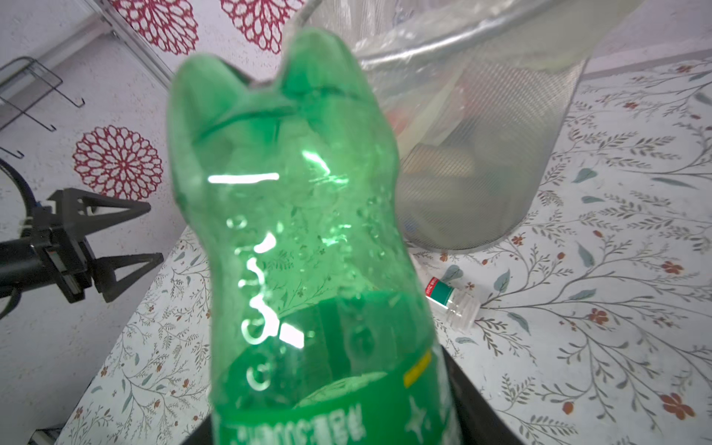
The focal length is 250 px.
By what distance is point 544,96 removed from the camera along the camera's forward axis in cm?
17.1

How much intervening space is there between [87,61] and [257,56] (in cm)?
35.9

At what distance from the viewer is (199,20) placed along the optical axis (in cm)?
55.0

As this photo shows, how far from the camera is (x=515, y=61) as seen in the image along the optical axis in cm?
13.8

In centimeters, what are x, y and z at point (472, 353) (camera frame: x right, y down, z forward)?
(13.8, 14.9, 28.9)

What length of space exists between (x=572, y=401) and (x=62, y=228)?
0.545 metres

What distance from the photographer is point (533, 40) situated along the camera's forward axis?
0.129m

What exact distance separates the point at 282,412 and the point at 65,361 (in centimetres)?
77.8

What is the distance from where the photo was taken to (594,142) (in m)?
0.368

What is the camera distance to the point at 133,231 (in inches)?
24.54

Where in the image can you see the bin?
[481,173]

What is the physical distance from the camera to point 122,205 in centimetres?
31.9

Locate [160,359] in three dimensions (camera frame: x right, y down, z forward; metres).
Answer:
(-0.355, 0.246, 0.455)

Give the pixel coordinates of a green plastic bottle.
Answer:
(288, 230)

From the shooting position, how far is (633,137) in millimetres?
351

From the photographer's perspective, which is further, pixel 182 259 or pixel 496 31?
pixel 182 259

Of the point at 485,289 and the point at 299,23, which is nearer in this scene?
the point at 299,23

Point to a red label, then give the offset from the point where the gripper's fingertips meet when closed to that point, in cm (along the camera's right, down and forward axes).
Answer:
[431, 287], offset (9.4, 2.9, 20.2)

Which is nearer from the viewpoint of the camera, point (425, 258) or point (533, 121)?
point (533, 121)

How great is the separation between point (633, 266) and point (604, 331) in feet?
0.269
